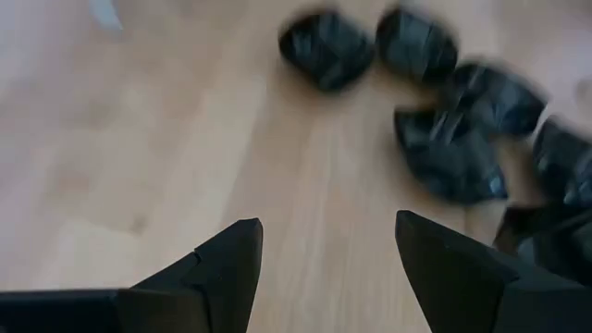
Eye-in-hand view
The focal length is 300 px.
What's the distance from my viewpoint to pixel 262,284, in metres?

0.200 metres

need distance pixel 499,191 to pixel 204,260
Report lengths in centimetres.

23.3 centimetres

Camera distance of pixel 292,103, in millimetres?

267 millimetres

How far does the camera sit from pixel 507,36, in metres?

0.364 metres

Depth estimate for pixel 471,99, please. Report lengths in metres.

0.268 metres

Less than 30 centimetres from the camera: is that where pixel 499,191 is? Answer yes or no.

Yes

